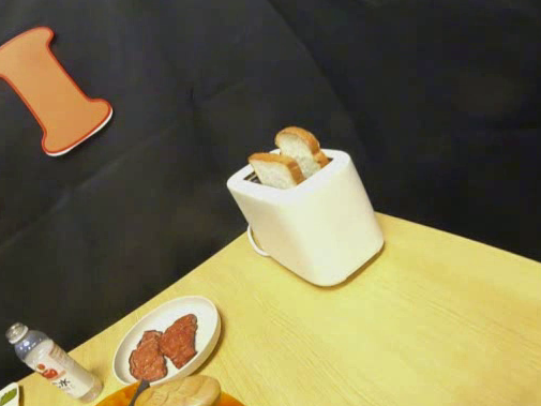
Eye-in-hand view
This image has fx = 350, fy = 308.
Seen from the camera, the surface at (106, 76) lies at a depth of 24.3 inches.
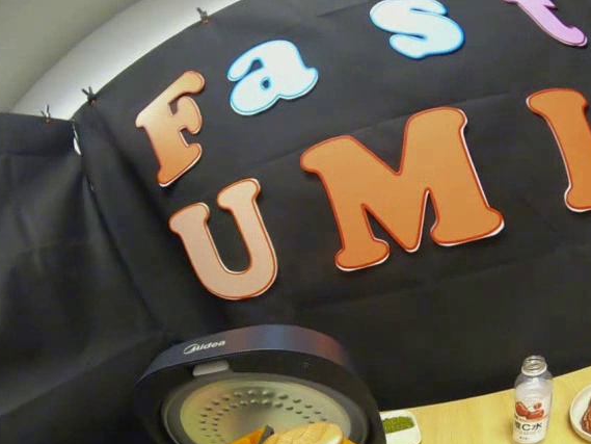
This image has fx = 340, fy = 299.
Seen from the camera, the surface at (104, 384) lies at a depth of 26.2 inches.
